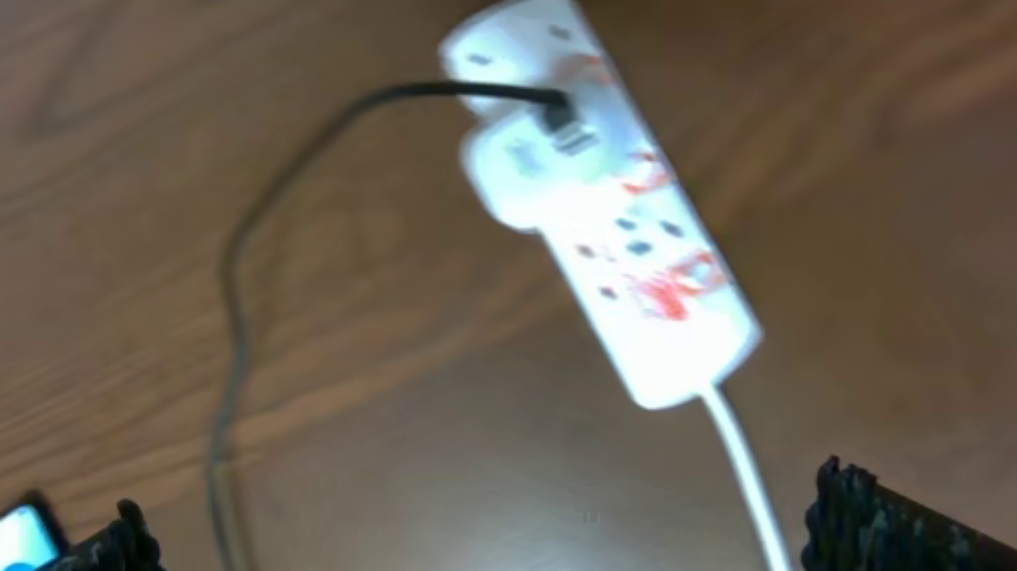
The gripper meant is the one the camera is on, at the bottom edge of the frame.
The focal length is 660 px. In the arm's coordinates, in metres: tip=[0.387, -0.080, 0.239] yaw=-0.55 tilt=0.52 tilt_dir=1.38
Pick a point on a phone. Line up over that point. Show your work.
Phone: at (15, 543)
Spot straight below the gripper: (561, 413)
Offset right in the image: about -0.330 m
Offset up in the image: about -0.086 m
Image right, in the arm's axes = (cos(yaw), sin(yaw)) = (cos(-0.55), sin(-0.55)) = (0.853, -0.523)
Image up, in the arm's axes = (-sin(yaw), cos(yaw)) = (0.523, 0.853)
Move = offset right * image right + offset up * image up = -0.330 * (0.853, -0.523) + (-0.086) * (0.523, 0.853) = (-0.326, 0.099) m
Goal = tip + move = (0.387, -0.080) + (-0.326, 0.099) = (0.061, 0.019) m
Length of the move = sqrt((-0.326)^2 + 0.099^2) = 0.341 m
Lined up already (within 0.02 m)? 0.341 >= 0.02, so no
